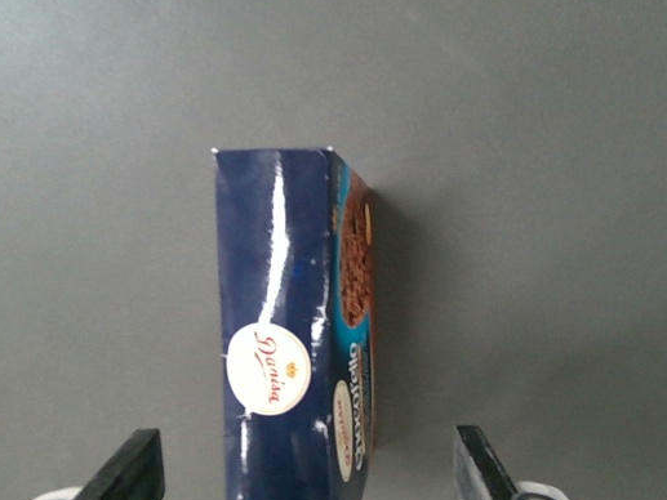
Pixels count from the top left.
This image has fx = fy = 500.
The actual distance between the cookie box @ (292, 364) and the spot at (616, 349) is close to 18.9 centimeters.
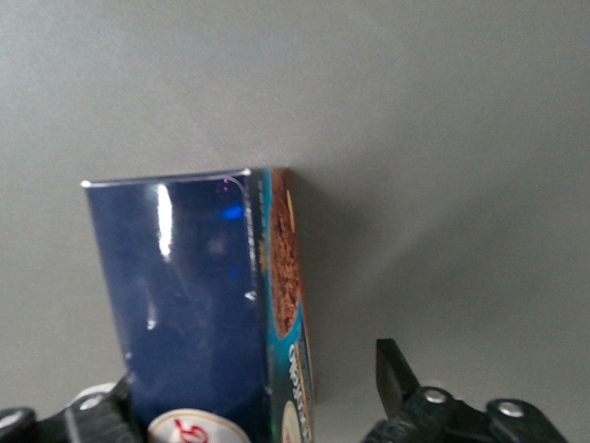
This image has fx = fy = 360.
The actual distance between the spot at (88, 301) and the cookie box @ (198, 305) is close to 17.7 centimeters.
